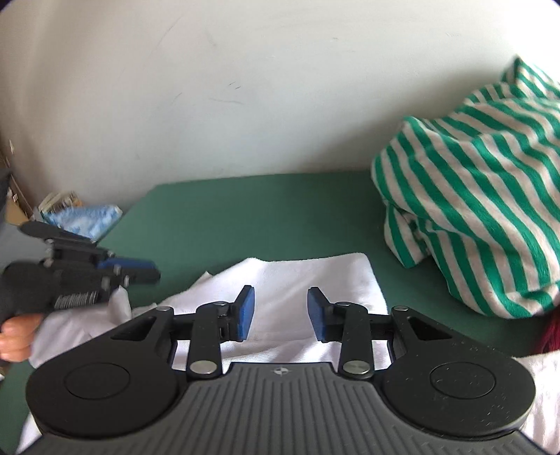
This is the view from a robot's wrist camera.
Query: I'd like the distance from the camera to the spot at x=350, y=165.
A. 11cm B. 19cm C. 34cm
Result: C. 34cm
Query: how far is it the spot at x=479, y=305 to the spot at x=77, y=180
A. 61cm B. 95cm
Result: B. 95cm
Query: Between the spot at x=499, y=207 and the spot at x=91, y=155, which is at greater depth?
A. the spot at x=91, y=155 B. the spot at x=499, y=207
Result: A. the spot at x=91, y=155
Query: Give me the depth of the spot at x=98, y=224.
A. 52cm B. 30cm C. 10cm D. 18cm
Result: A. 52cm
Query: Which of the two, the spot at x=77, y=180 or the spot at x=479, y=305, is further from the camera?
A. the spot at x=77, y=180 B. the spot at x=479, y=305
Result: A. the spot at x=77, y=180
